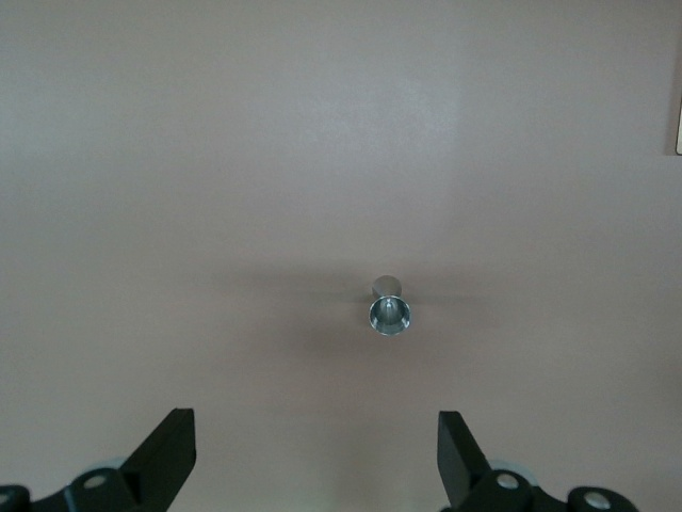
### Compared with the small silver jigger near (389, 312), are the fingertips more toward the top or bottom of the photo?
bottom

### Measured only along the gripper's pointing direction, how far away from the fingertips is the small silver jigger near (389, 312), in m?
0.345 metres

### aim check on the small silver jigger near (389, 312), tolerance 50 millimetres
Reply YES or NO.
NO

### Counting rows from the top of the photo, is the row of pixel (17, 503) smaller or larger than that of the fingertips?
larger

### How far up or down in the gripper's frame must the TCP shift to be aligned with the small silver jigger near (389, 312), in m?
0.032 metres down

